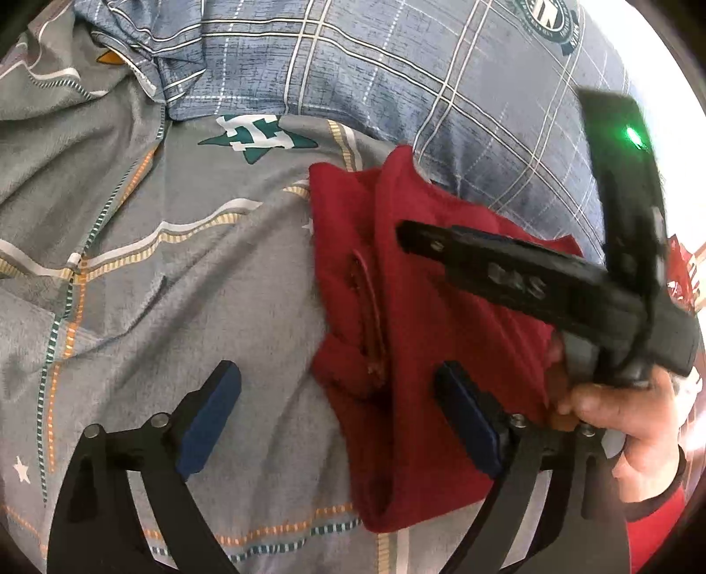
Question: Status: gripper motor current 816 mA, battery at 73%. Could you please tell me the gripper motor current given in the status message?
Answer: The gripper motor current is 816 mA.

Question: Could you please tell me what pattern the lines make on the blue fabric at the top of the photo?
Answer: A plaid or checked pattern

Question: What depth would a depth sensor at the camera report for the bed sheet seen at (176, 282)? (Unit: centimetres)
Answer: 11.0 cm

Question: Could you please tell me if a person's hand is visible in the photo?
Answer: Yes, it is.

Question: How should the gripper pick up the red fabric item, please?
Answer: Please pinch a raised fold of the fabric gently and lift it slowly so it doesn't snag.

